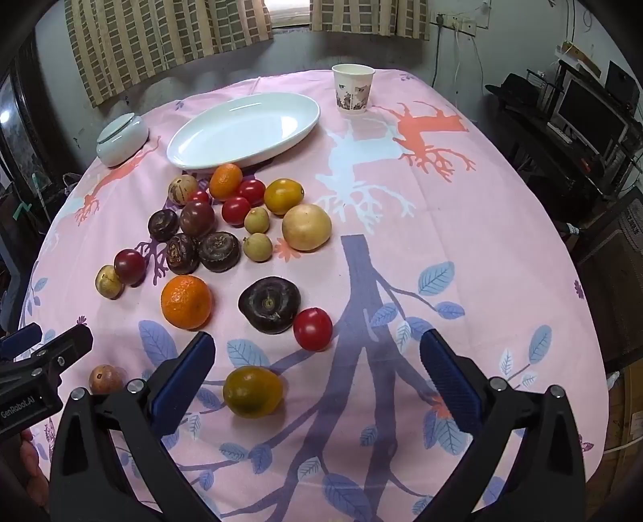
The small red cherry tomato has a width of 2.9 centimetres.
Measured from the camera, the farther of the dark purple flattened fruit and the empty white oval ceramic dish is the empty white oval ceramic dish.
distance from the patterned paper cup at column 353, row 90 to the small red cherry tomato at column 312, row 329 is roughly 36.9 centimetres
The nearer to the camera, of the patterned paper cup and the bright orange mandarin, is the bright orange mandarin.
